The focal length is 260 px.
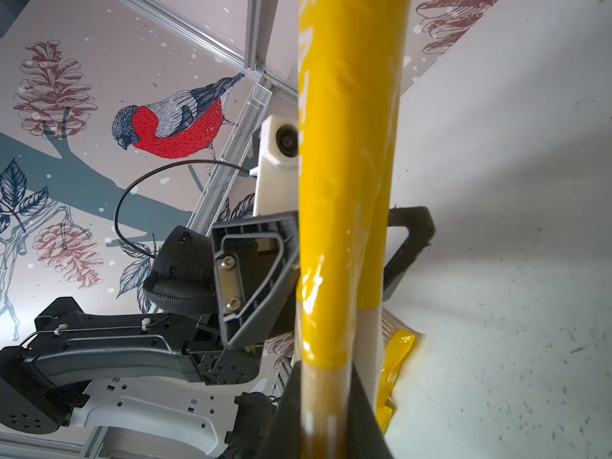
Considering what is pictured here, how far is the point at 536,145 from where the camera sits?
0.249 metres

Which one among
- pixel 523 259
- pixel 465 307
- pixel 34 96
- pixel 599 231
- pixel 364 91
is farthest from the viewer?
pixel 34 96

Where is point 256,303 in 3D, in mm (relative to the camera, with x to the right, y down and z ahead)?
(-23, 32, 124)

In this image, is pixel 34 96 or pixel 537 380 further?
pixel 34 96

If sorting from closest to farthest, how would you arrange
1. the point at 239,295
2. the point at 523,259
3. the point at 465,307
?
the point at 239,295, the point at 523,259, the point at 465,307

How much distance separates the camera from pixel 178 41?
78.1 cm

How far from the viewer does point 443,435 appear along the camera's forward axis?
23.9cm

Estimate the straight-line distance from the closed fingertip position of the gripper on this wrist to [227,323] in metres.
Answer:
0.060

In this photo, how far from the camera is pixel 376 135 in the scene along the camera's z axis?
5.9 centimetres

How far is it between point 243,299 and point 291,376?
2.50 inches

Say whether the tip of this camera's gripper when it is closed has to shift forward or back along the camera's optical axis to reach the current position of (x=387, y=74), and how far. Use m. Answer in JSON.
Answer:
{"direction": "back", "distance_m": 0.037}

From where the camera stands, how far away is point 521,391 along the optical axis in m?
0.191

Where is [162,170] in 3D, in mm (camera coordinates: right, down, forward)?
(-392, -153, 740)

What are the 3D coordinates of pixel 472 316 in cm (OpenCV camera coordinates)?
(17.0, 8.2, 25.2)

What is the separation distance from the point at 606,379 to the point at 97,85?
1035mm

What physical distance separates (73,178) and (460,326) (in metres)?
0.881

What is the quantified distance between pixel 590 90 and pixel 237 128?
0.711 m

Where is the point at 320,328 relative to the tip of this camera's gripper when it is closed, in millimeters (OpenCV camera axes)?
(-2, -27, -34)

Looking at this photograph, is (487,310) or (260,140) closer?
(260,140)

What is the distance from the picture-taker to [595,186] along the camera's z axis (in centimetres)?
19.0

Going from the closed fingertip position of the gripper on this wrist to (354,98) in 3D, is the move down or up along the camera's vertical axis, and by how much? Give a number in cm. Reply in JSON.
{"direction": "up", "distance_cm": 7.6}

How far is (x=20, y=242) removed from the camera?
648 mm

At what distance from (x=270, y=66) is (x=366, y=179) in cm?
88.9

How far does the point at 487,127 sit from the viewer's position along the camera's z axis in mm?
324

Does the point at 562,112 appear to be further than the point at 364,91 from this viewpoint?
Yes

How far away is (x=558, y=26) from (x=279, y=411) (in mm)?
450

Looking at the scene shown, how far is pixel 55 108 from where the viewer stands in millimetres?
691
